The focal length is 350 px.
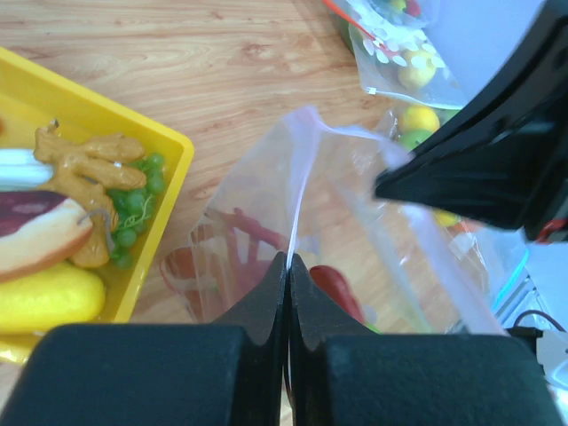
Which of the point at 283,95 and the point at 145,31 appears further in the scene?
the point at 283,95

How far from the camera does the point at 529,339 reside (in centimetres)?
46.2

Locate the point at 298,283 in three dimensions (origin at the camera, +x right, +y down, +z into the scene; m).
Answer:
(0.003, 0.021, 0.107)

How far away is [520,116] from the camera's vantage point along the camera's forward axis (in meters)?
0.14

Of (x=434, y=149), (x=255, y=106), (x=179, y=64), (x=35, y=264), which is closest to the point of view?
(x=434, y=149)

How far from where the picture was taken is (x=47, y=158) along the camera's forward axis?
0.30 m

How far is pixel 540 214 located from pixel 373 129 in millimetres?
495

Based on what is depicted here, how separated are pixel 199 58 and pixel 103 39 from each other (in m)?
0.12

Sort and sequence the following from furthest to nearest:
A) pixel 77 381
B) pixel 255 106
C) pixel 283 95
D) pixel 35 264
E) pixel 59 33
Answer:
pixel 283 95
pixel 255 106
pixel 59 33
pixel 35 264
pixel 77 381

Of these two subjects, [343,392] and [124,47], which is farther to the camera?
[124,47]

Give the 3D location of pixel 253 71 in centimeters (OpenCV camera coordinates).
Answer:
(-5.6, -22.1, 52.9)

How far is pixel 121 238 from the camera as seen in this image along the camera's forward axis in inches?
12.95

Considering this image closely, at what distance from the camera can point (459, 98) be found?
67.7cm

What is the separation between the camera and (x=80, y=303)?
298mm

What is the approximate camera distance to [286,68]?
56.5 centimetres

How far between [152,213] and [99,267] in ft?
0.24

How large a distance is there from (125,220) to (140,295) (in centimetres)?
8.8

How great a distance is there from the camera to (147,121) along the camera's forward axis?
1.183ft

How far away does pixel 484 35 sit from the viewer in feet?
2.18

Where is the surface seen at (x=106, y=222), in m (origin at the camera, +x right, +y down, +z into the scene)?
(-0.165, 0.006, 0.309)

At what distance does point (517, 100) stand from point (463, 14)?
68.3 centimetres

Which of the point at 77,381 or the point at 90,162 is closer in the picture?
the point at 77,381

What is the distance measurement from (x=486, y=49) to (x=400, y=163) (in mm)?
640
